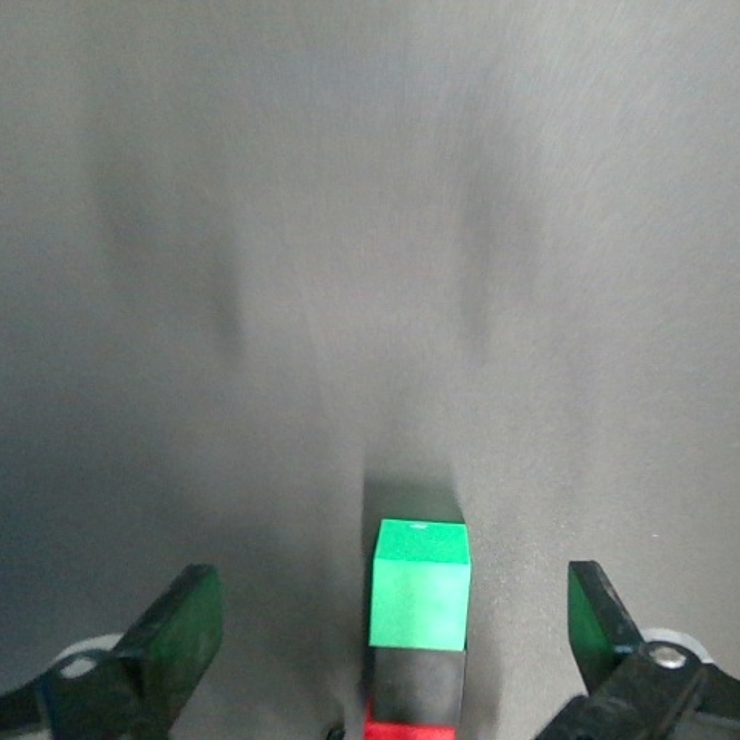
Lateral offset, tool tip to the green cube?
0.2 in right
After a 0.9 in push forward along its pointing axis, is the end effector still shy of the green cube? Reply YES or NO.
YES
